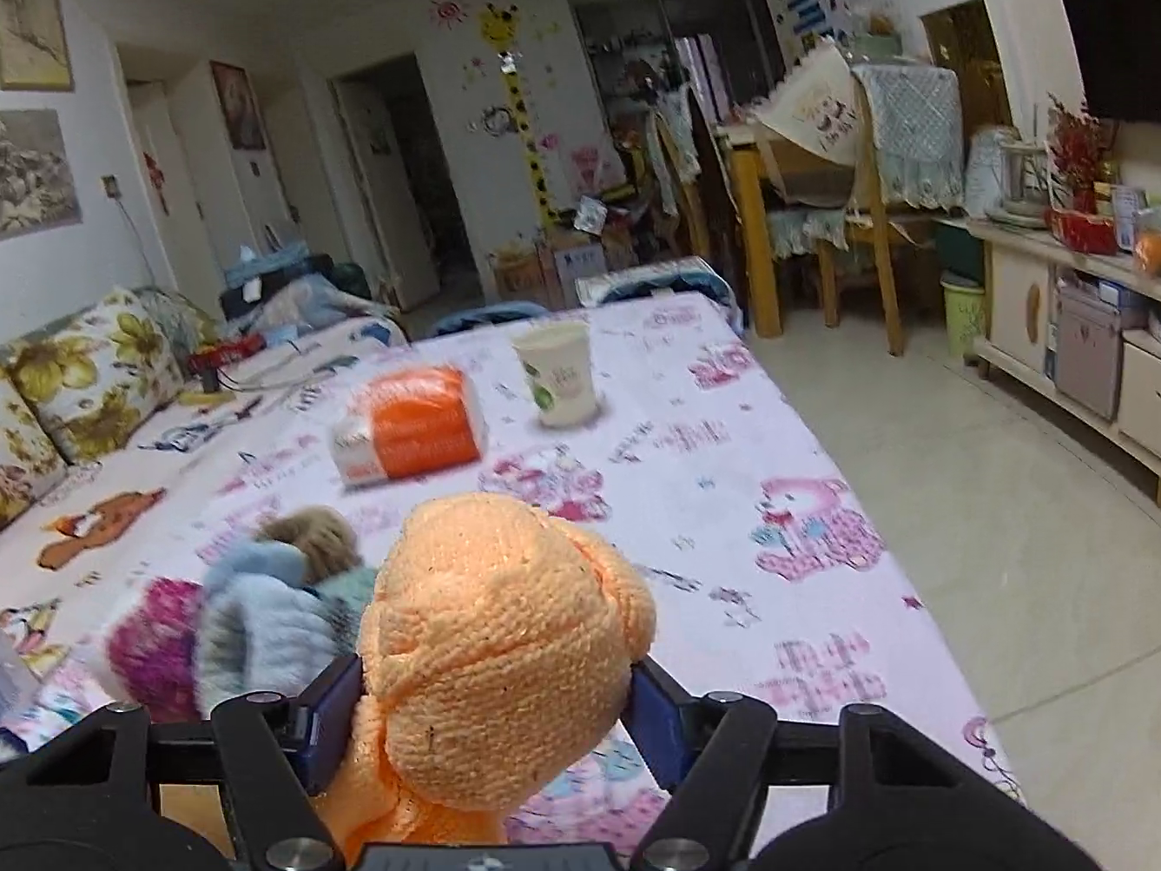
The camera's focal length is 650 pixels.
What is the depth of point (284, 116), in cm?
285.1
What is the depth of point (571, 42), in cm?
297.1
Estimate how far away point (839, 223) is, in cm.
151.8
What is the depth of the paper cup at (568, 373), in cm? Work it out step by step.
Real span: about 5.0 cm
Endpoints: (528, 379), (591, 371)
Span in pixels = sqrt((591 - 528)^2 + (379 - 371)^2) = 64 px
Depth = focal length * real span / span in pixels = 650 * 5.0 / 64 = 50.8 cm
